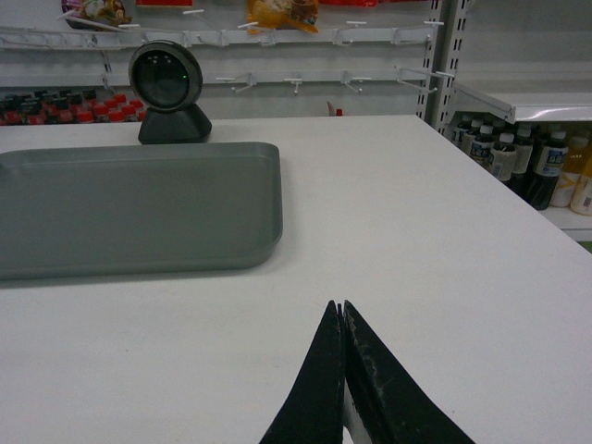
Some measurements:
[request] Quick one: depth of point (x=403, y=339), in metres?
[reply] approximately 0.225 metres
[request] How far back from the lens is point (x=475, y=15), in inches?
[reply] approximately 40.2 inches
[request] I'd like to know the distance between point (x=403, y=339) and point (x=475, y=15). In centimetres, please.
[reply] approximately 111.9 centimetres
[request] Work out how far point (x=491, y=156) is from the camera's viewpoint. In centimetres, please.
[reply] approximately 96.8 centimetres
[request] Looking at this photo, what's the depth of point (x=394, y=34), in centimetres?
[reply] approximately 102.0 centimetres
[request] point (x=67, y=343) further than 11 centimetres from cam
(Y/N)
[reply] Y
